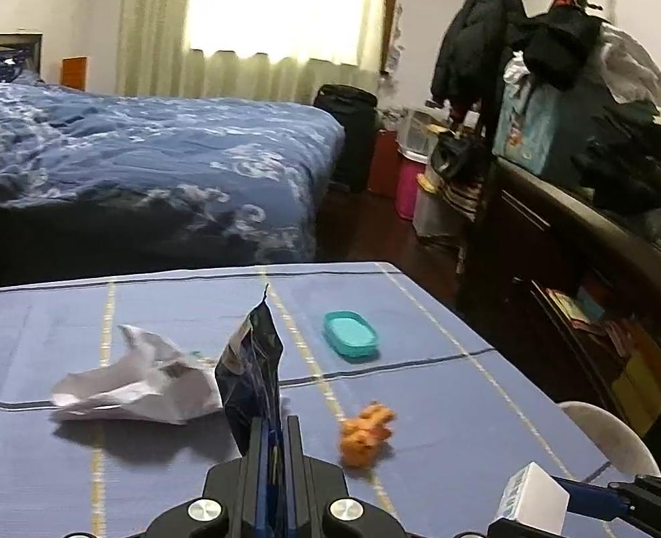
> What is the depth value of the spot at pixel <162, 451>, in feet? Just the number.
0.7
> What is the direct line distance between the spot at pixel <190, 210> and the spot at pixel <500, 268>, in feet? Just the number.
3.5
> Need to know if the spot at pixel <484, 131> is further from the camera than the spot at pixel <337, 133>.
yes
> Is the spot at pixel <140, 11> less than 5 feet away from where the picture was taken?
no
> Between the spot at pixel <504, 517> and the spot at pixel <190, 210>, what's closest to the camera?
spot at pixel <504, 517>
> Is the spot at pixel <500, 268> out past 7.1 feet from the camera?
no
